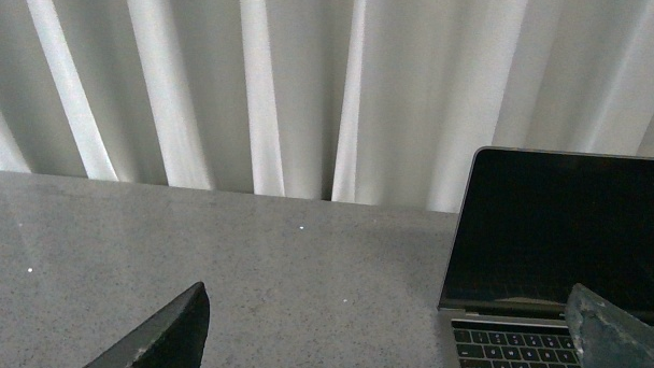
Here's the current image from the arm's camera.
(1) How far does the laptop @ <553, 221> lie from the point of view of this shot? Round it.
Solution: 41 centimeters
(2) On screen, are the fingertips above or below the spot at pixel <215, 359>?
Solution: Above
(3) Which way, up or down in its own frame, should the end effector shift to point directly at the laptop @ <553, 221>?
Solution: Down
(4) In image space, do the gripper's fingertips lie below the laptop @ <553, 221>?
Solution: Yes
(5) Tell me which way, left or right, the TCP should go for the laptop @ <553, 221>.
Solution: Right
